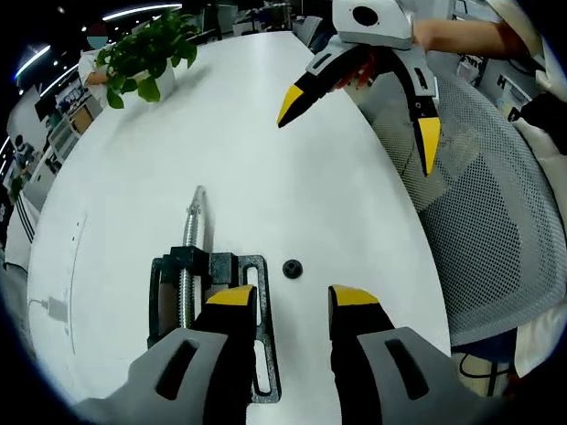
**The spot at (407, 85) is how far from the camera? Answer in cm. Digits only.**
11.9

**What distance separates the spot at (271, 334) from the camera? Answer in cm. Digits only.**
14.6

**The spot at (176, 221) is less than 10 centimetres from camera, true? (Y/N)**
N

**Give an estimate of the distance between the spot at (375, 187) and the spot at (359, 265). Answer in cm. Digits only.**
10.2

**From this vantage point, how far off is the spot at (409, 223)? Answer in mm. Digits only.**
191

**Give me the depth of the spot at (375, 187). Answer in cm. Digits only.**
21.9

